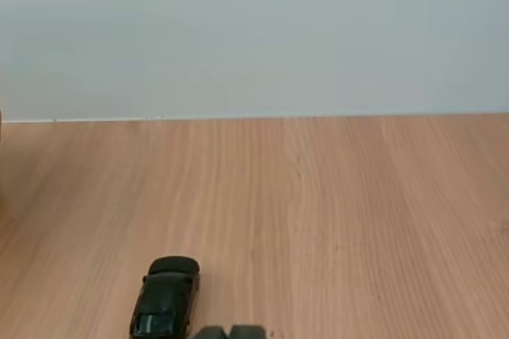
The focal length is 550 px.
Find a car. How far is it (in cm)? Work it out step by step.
Position in the image: (163, 303)
Endpoints: (138, 299), (189, 312)
Span in pixels = √((189 - 138)² + (312 - 299)²) = 53 px
Physical span ≈ 2.7 cm
Depth = focal length × physical span / span in pixels = 550 × 2.7 / 53 = 28.0 cm
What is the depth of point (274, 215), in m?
0.36
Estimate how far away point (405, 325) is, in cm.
28.6
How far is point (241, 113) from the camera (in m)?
0.48
